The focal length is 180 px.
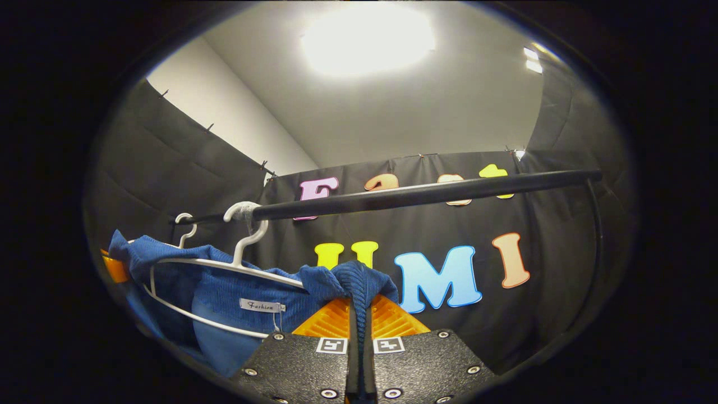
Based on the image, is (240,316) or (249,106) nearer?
(240,316)

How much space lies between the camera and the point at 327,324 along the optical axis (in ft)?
0.281

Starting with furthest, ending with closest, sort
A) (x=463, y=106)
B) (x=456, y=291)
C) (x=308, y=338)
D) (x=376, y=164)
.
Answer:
(x=463, y=106) > (x=376, y=164) > (x=456, y=291) > (x=308, y=338)

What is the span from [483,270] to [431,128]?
7.003ft

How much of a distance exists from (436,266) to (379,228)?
0.324 m

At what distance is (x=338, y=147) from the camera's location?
248.2cm

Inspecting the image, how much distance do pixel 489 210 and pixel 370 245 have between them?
0.603 meters

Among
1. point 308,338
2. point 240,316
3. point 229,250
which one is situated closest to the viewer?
point 308,338

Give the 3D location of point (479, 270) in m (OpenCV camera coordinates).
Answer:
(0.464, 0.283, 0.554)

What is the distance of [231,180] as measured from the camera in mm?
946

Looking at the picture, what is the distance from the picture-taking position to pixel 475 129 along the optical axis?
1.926 m

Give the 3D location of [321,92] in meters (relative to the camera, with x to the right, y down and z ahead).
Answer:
(-0.434, -1.436, 1.615)

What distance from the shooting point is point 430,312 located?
0.511m

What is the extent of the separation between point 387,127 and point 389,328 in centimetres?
239.7

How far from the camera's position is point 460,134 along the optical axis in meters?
2.069

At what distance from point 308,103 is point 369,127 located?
2.778 feet

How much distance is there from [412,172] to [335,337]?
3.387 feet

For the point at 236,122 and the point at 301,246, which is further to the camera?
the point at 236,122

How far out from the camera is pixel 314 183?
1113mm

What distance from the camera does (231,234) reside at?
0.830 m

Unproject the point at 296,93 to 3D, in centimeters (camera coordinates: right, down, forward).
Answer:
(-73.2, -146.2, 159.1)

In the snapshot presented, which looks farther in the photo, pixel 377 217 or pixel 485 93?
pixel 485 93

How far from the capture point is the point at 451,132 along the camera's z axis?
6.731 feet
